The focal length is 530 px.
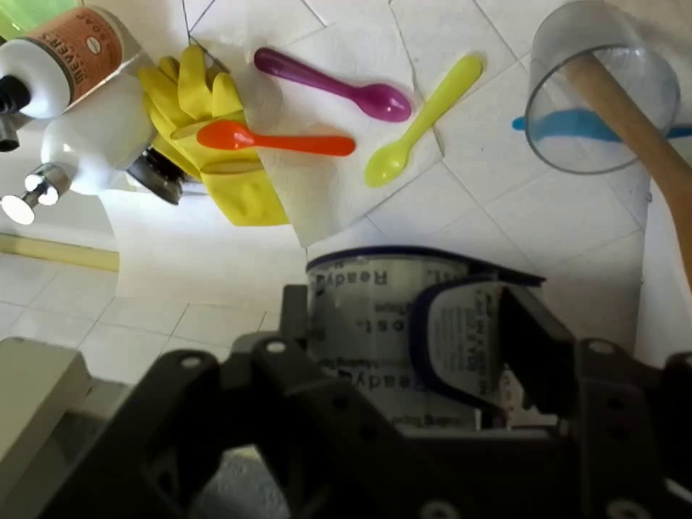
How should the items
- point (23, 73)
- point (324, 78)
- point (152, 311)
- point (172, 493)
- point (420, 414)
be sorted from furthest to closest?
point (152, 311) → point (324, 78) → point (23, 73) → point (420, 414) → point (172, 493)

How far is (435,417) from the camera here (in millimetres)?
141

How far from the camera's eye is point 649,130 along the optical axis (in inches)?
13.53

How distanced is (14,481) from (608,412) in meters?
0.254

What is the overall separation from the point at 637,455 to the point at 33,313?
30.76 inches

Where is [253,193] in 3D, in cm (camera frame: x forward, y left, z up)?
(57.4, 10.2, 7.2)

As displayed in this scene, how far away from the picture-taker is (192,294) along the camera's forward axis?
73.2 centimetres

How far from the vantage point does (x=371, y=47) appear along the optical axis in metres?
0.479

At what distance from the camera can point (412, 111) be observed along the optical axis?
19.92 inches

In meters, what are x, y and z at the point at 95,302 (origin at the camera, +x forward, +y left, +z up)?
(0.723, 0.354, -0.061)

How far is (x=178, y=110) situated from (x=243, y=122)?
0.218ft

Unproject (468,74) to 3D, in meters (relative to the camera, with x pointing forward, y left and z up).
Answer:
(0.477, -0.107, 0.163)

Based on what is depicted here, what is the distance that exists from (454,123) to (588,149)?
157 mm

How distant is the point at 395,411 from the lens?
0.140 m

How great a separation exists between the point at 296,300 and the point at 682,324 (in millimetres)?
403

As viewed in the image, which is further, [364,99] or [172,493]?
[364,99]

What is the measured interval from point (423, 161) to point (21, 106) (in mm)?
370

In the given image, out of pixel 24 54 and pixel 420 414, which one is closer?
pixel 420 414

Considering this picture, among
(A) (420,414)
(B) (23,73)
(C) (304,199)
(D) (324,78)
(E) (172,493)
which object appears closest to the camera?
(E) (172,493)

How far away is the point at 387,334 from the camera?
145mm

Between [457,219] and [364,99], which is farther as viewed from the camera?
[457,219]

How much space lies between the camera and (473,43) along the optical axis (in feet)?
1.520

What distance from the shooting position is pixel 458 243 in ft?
1.988
